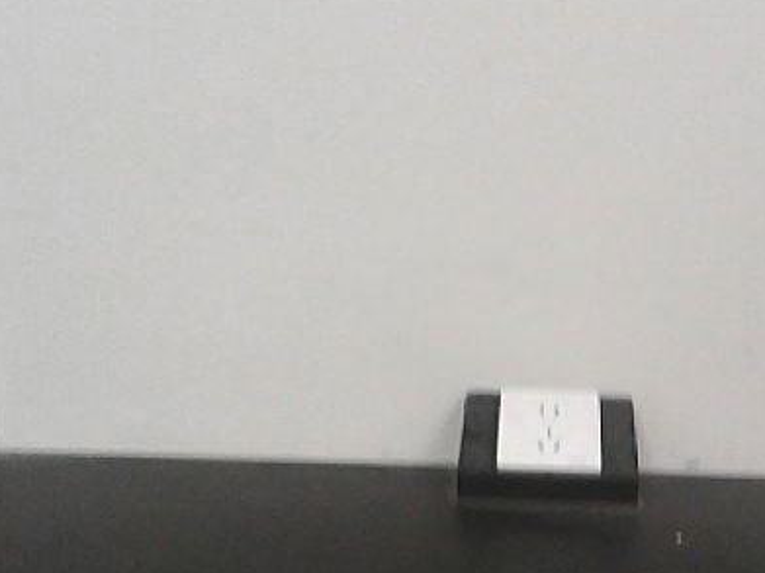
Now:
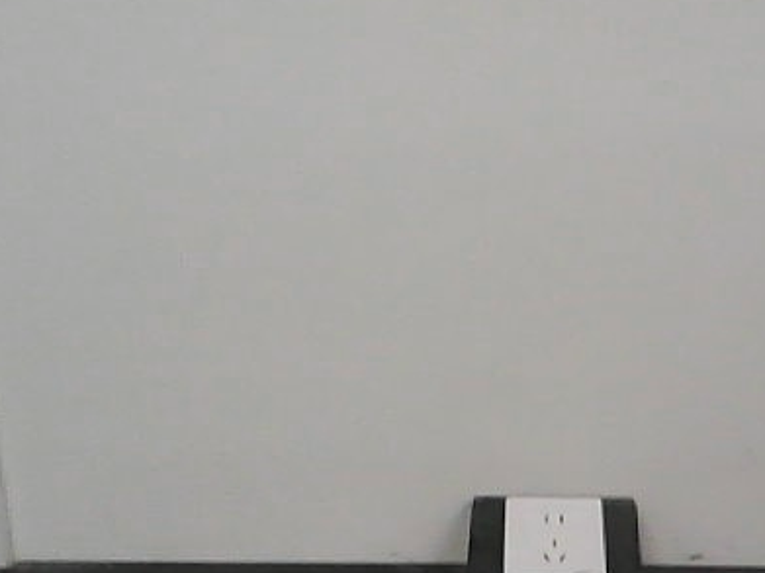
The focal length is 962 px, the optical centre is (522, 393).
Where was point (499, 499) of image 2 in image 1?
[494, 396]
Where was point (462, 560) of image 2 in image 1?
[454, 460]
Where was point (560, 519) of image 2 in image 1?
[556, 412]
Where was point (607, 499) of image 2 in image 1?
[604, 397]
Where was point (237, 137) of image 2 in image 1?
[239, 8]
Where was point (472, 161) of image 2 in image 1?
[476, 38]
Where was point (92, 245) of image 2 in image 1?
[87, 117]
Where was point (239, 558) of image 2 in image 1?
[225, 452]
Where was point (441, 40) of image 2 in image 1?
out of view
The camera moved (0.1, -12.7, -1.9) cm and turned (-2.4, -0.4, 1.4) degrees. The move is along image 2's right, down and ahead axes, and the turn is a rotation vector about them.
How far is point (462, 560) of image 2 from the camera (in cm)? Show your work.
Match in image 1: (454, 460)
Lens distortion: small
With the camera's turn undone = (454, 460) rotated by (2.4, 0.4, -1.4) degrees = (462, 421)
Shift in y = 421 - 560 = -139 px
Pixels from centre = 421 - 393 = 28 px
Depth = (focal length * move down - pixels from centre * move ahead) / shift = (962 * (-12.7) - 28 * (-1.9)) / (-139) = (-12217.4 - (-53.2)) / (-139) = -12164.2 / (-139) = 87.5 cm
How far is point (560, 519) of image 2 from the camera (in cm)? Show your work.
Match in image 1: (556, 412)
Lens distortion: small
With the camera's turn undone = (556, 412) rotated by (2.4, 0.4, -1.4) degrees = (563, 371)
Shift in y = 371 - 519 = -148 px
Pixels from centre = 371 - 393 = -22 px
Depth = (focal length * move down - pixels from centre * move ahead) / shift = (962 * (-12.7) - (-22) * (-1.9)) / (-148) = (-12217.4 - 41.8) / (-148) = -12259.2 / (-148) = 82.8 cm
